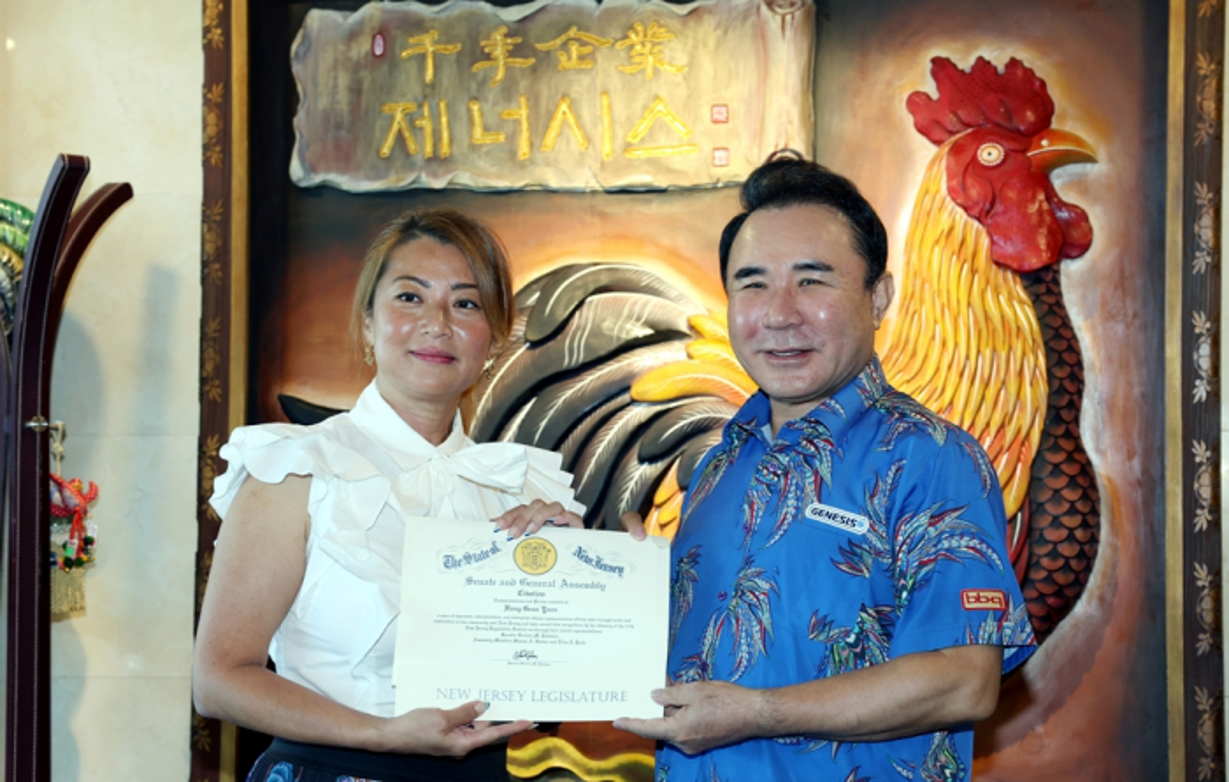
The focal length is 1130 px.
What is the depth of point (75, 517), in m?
3.01
